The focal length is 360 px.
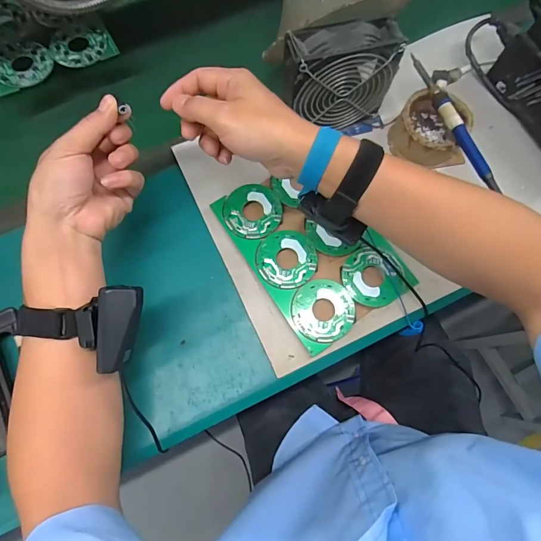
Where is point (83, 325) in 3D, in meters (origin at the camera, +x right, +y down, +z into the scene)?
(-0.150, 0.044, 0.288)

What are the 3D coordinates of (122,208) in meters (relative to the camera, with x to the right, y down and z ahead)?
(-0.139, -0.059, 0.338)

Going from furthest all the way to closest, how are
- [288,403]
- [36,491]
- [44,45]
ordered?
[288,403] → [44,45] → [36,491]

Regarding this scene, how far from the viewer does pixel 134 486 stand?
929 millimetres

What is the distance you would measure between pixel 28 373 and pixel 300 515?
0.27 meters

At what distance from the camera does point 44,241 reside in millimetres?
293

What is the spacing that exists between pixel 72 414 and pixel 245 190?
287mm

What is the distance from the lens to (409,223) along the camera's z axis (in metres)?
0.31

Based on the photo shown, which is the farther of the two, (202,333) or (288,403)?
(288,403)

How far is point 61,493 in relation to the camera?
283 mm

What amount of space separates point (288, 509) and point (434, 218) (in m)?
0.30

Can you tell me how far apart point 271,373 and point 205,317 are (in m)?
0.10

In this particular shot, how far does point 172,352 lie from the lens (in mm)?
397

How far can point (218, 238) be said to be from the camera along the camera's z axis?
0.43 meters

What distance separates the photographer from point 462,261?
0.30 m

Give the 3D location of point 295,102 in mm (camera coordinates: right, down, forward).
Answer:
(28, -188, 401)

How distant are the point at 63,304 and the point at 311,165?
23.9 centimetres

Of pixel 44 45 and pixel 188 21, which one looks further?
pixel 188 21

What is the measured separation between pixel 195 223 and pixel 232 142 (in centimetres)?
15.8

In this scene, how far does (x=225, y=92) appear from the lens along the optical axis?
12.30 inches

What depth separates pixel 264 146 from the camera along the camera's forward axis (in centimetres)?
29.5

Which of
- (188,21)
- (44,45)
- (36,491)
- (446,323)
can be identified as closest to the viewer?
(36,491)

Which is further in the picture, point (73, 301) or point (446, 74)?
point (446, 74)
